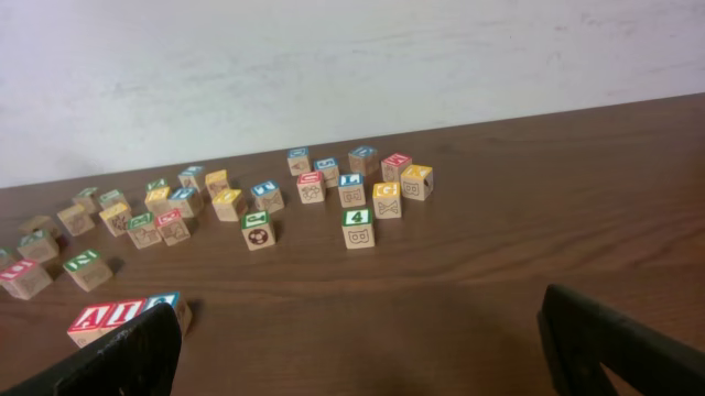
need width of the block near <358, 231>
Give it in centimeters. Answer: 3.0 centimetres
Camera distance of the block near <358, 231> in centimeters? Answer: 36.6 centimetres
